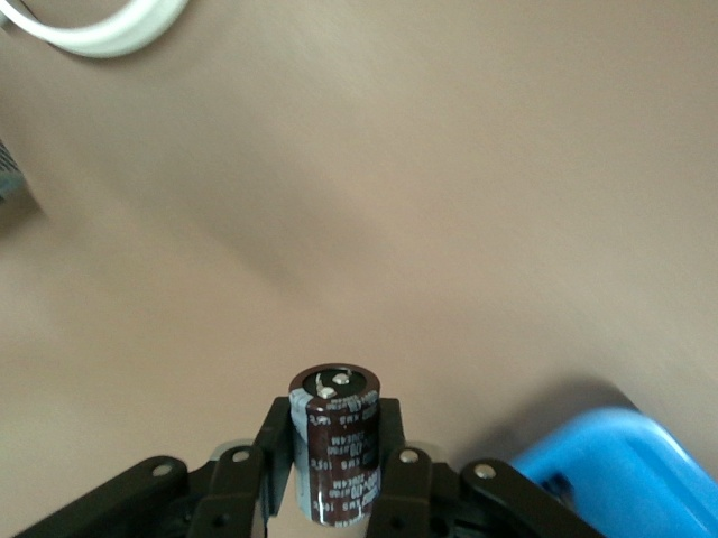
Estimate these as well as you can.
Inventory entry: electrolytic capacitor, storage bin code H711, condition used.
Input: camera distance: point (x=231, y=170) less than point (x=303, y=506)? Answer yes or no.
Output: no
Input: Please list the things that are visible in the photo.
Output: Capacitor, black gripper, blue object, white curved object, patterned object
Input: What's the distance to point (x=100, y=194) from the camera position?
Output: 12.5 inches
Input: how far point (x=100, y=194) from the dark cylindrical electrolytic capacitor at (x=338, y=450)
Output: 11.2 inches
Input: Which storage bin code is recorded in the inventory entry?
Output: H711
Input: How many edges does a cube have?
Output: Twelve edges
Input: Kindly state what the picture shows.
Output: A black gripper holds a cylindrical capacitor above a plain beige surface, with a few other objects partly visible at the edges.
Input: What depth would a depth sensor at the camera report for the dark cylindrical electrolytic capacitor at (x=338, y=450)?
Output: 5.2 inches
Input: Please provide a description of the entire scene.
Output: Two black gripper fingers at the bottom of the view grasp a dark brown cylindrical component with pale printed markings and metal terminals on top. The background is a plain beige surface with soft shadows. A bright blue object is partly visible at the lower right, while a white curved object and a small patterned object appear at the left edge.
